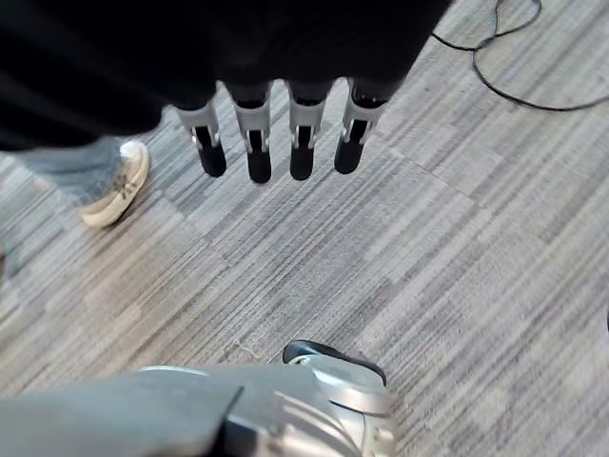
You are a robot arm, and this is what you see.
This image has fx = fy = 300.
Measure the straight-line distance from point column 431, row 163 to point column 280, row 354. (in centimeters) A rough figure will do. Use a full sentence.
Point column 431, row 163 and point column 280, row 354 sit about 45 cm from each other.
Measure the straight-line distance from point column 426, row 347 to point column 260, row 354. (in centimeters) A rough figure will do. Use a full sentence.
Point column 426, row 347 and point column 260, row 354 sit about 28 cm from each other.
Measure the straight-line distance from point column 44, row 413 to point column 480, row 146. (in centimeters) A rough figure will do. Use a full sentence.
Point column 44, row 413 and point column 480, row 146 sit about 67 cm from each other.
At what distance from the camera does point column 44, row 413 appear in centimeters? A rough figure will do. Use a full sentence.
The camera is separated from point column 44, row 413 by 10 cm.
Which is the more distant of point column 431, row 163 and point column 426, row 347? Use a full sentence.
Between point column 431, row 163 and point column 426, row 347, the object deeper in the scene is point column 431, row 163.
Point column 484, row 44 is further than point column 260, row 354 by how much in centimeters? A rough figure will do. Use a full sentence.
Behind point column 260, row 354, at a greater camera distance, sits point column 484, row 44, by 10 cm.
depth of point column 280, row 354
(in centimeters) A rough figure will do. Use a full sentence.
By my estimate, point column 280, row 354 is 52 cm from the camera.
